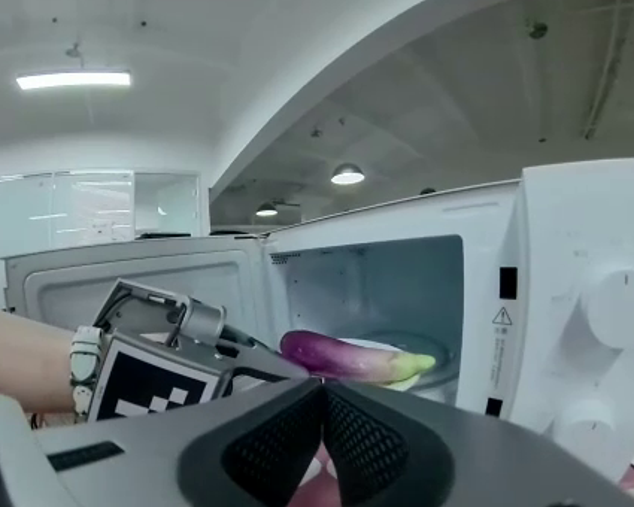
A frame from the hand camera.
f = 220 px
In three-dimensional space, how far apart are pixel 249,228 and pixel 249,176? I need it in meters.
roughly 1.367 m

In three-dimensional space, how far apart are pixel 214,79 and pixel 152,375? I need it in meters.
roughly 3.647 m

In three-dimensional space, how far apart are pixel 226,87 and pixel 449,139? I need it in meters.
roughly 4.028 m

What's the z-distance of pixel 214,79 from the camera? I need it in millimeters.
It's 2510 mm away.

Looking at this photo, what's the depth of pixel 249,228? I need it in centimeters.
It's about 554.3 cm away.

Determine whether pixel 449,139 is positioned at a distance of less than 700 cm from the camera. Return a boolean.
true

